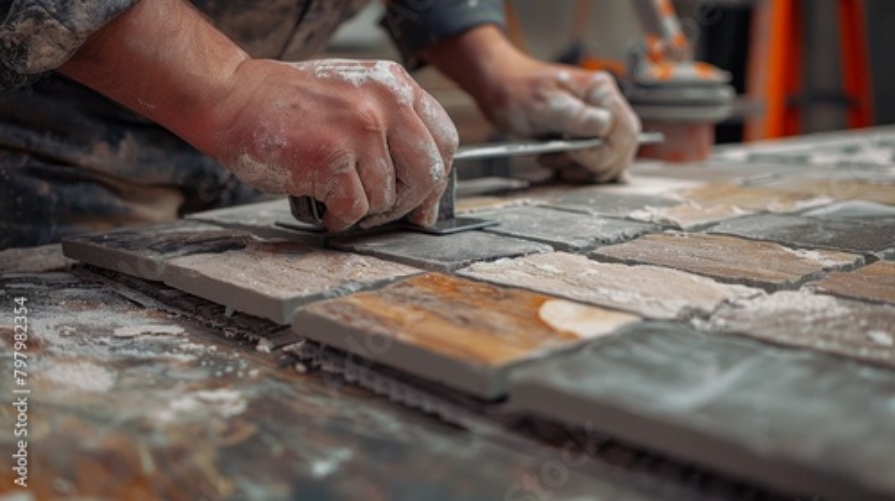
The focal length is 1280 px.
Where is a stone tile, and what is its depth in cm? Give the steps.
Pixel: (453, 328)
Edge pixels: (292, 324), (636, 321)
Size in the image = sqrt((636 - 292)^2 + (324 - 321)^2) = 344 px
True size ≈ 13.0 cm
Distance = focal length * true size / size in the image = 1280 * 13.0 / 344 = 48.4 cm
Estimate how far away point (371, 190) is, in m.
0.59
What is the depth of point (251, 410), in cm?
46.3
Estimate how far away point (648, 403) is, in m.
0.42
